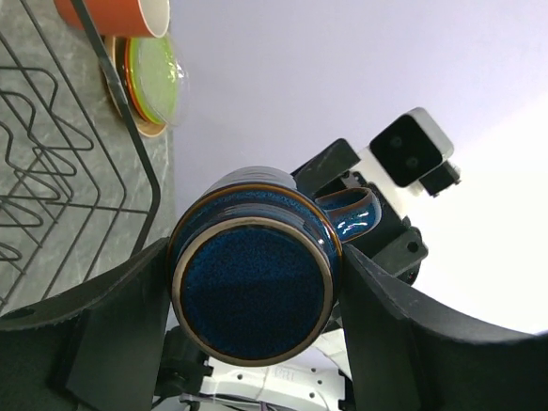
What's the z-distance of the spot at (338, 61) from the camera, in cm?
70 cm
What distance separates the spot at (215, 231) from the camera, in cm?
11 cm
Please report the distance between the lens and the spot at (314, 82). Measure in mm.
707 mm
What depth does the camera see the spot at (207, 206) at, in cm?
12 cm
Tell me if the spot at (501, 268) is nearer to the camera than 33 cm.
No
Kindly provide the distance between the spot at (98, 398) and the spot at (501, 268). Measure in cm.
82 cm
